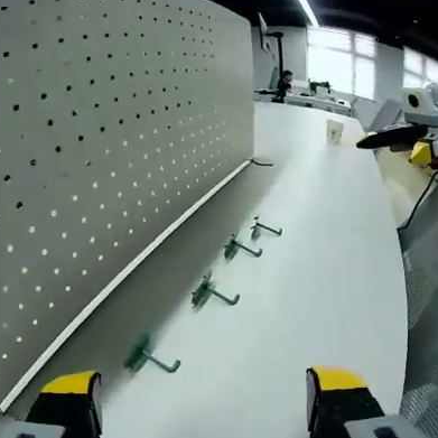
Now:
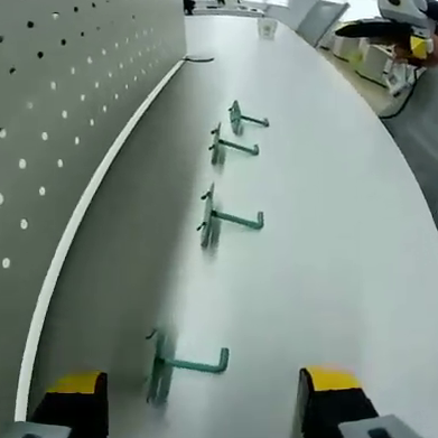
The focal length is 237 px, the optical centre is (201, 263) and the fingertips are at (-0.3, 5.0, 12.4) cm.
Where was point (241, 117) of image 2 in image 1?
[260, 225]
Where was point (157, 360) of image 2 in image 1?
[140, 348]
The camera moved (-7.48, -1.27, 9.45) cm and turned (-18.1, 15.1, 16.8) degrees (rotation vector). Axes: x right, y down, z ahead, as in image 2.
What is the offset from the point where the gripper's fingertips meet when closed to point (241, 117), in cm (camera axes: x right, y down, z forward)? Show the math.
In image 1: (260, 225)
Lens distortion: large, but it mostly cancels out here
With the camera's turn undone = (260, 225) rotated by (18.1, -15.1, -16.8) degrees = (173, 136)
Parallax in x = 173 - 241 = -68 px
Pixels from centre = 173 - 201 = -28 px
Depth = (focal length * move right - pixels from centre * move ahead) / parallax = (237 * (-7.48) - (-28) * 9.45) / (-68) = (-1772.76 - (-264.6)) / (-68) = -1508.16 / (-68) = 22.2 cm
Right of the camera: about 4.3 cm
Down from the camera: about -16.0 cm
From the fingertips = (right, down, depth) - fingertips = (4.3, -16.0, 22.2) - (-0.3, 5.0, 12.4) = (4.6, -21.0, 9.8) cm
If I closed now, would that point be between the fingertips? no
